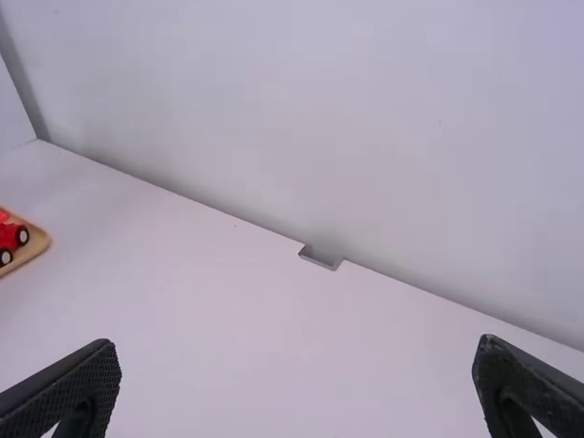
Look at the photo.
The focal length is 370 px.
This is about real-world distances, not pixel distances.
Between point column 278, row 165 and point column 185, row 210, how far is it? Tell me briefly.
Around 200 mm, point to point.
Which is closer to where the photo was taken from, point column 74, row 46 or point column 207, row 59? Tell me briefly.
Point column 207, row 59 sits closer.
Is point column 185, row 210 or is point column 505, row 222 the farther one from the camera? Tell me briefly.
It's point column 185, row 210.
